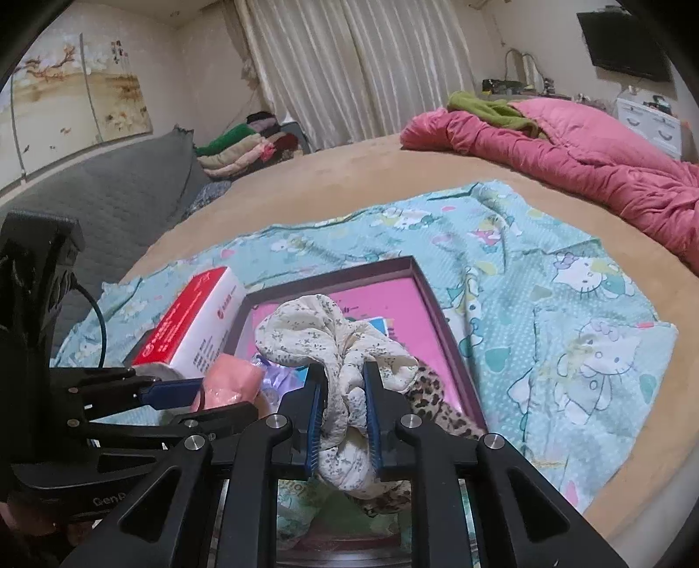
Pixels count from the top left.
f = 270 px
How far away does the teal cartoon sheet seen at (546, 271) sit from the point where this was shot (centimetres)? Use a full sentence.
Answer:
The teal cartoon sheet seen at (546, 271) lies at roughly 25.7 centimetres from the camera.
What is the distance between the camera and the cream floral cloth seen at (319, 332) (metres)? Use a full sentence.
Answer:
The camera sees the cream floral cloth seen at (319, 332) at a depth of 0.124 metres.
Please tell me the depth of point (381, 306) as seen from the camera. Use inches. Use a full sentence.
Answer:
From the viewpoint of this photo, point (381, 306) is 11.8 inches away.
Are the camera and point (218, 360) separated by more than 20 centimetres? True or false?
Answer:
False.
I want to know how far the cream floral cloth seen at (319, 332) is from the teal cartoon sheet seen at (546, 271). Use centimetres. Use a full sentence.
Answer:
A straight line from the cream floral cloth seen at (319, 332) to the teal cartoon sheet seen at (546, 271) would be 29.1 centimetres long.
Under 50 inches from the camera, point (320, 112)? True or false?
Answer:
False.
